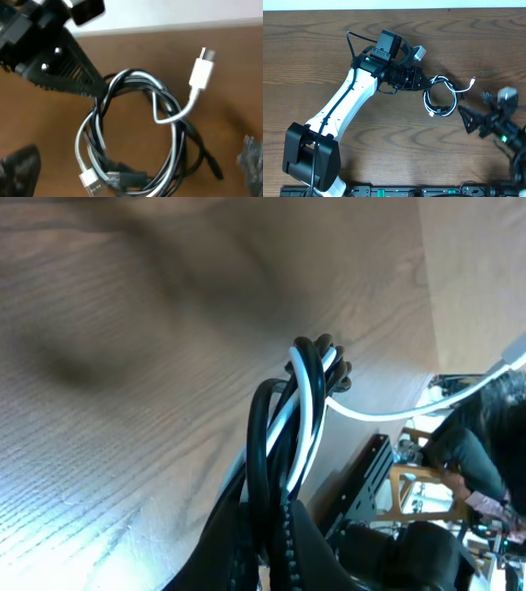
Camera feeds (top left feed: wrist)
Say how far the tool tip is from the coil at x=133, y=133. roughly 12.2 in
